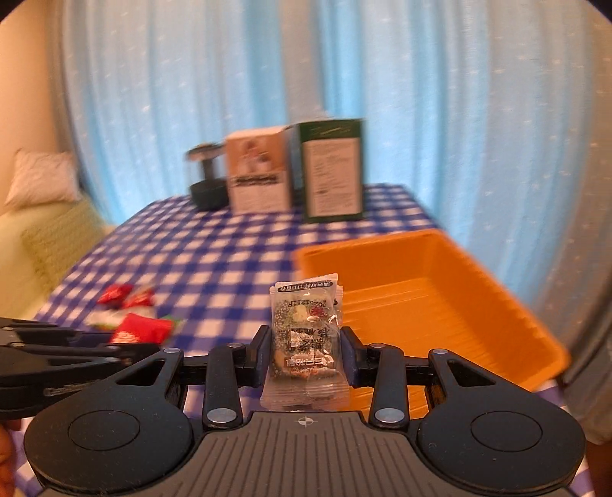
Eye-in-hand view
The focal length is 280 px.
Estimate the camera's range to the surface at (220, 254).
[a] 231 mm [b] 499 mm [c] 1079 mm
b
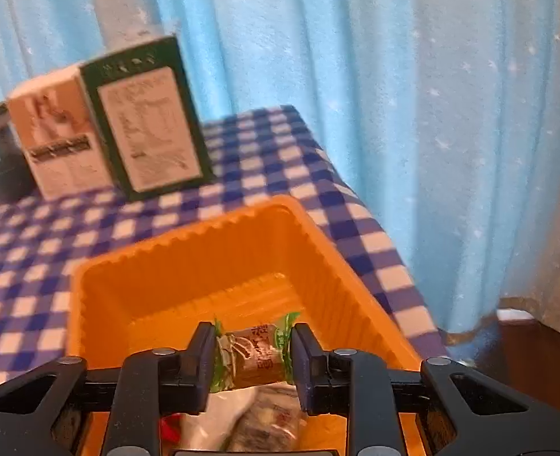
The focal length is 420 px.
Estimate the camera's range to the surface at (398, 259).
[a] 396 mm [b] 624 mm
a
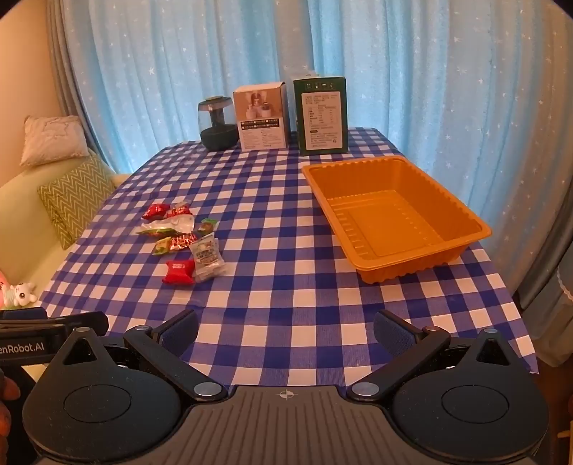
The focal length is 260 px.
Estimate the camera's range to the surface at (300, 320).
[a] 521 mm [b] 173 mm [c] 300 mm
c
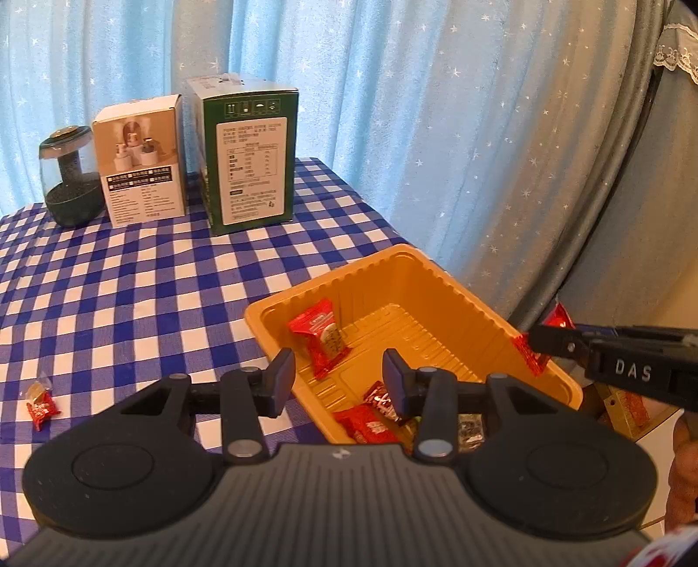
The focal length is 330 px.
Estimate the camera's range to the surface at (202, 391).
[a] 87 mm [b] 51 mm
a
